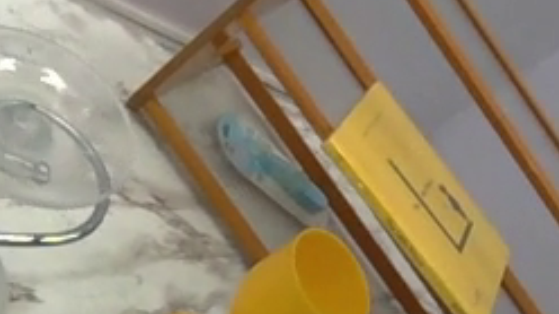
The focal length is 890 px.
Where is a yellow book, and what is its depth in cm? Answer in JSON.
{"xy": [382, 152], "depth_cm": 77.1}
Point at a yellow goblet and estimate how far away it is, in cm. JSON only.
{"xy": [300, 299], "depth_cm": 62.2}
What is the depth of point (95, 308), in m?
0.70
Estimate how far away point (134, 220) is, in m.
0.77
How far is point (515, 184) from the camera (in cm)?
111.5
